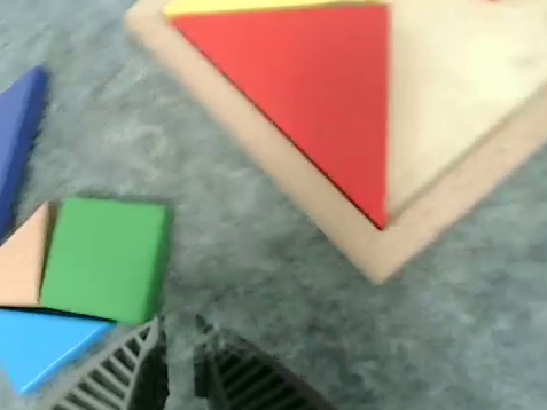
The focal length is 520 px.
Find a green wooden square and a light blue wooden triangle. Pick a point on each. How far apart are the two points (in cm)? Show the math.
Green wooden square: pixel (109, 249), depth ≈ 15.3 cm
Light blue wooden triangle: pixel (32, 344), depth ≈ 15.3 cm
Offset across the image ≈ 3.6 cm
Depth offset = 15.3 − 15.3 = 0.0 cm
Straight-line distance = √(offset across the image² + depth offset²) = √(3.6² + 0.0²) = 3.6 cm
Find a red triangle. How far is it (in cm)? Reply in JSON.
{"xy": [311, 65], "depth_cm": 15.5}
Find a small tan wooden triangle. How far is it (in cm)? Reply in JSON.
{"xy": [7, 278], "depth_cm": 16.2}
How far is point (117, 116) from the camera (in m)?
0.173
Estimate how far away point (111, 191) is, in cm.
16.8
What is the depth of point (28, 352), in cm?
15.3
